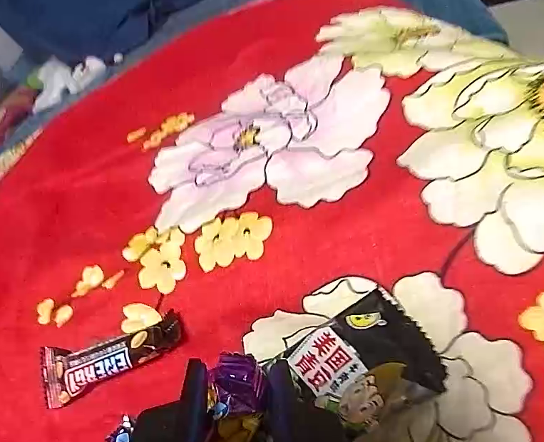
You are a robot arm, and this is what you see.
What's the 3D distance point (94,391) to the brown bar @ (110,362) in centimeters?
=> around 1.9 centimetres
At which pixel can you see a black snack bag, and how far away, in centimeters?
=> (363,362), 13.3 centimetres
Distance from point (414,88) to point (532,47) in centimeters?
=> around 133.6 centimetres
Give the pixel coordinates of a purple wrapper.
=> (238,387)
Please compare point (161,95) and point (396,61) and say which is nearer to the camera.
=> point (396,61)
